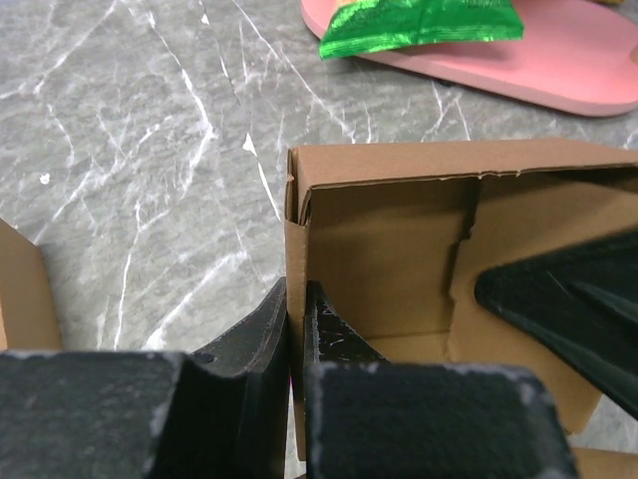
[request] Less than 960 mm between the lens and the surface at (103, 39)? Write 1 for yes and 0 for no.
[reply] 1
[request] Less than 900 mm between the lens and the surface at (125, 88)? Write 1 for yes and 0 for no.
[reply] 1
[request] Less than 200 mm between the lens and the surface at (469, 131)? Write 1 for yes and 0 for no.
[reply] 0
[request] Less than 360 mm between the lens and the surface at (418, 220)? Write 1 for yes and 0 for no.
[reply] 1
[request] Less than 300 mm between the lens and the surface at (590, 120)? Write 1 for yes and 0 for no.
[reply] 0
